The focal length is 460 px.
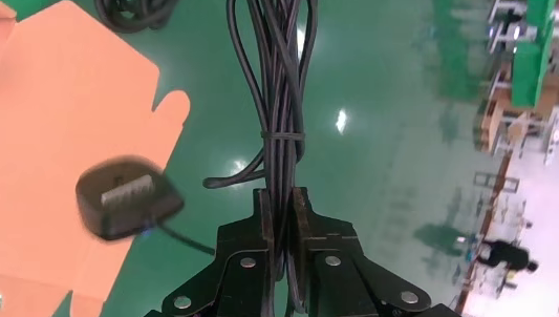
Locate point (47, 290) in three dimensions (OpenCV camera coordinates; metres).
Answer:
(-0.248, 0.140, 0.463)

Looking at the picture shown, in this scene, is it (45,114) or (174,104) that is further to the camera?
(174,104)

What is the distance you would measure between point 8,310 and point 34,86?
0.224 m

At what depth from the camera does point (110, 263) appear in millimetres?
523

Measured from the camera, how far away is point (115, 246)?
20.76 inches

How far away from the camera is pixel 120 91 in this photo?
0.501 metres

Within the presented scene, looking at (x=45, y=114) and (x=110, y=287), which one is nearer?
(x=45, y=114)

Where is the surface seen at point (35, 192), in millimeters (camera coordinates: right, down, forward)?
(-245, 34, 441)

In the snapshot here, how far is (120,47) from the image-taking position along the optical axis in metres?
0.491

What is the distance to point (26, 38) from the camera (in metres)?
0.419

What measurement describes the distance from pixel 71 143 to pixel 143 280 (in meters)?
0.281

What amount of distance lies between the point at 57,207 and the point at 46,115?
95 millimetres

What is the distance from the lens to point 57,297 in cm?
47.2

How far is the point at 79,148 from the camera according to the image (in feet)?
1.552

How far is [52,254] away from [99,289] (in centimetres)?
7.8

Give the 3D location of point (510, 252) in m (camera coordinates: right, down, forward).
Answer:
(2.517, 1.035, 5.063)

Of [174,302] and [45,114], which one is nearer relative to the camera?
[174,302]

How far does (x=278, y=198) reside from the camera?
0.478 feet

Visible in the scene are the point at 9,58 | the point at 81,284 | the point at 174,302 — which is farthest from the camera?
the point at 81,284

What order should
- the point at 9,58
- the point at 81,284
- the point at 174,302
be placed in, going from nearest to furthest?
1. the point at 174,302
2. the point at 9,58
3. the point at 81,284

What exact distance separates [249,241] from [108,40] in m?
0.422

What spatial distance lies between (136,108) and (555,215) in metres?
5.517

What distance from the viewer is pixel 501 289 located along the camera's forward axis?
5068mm
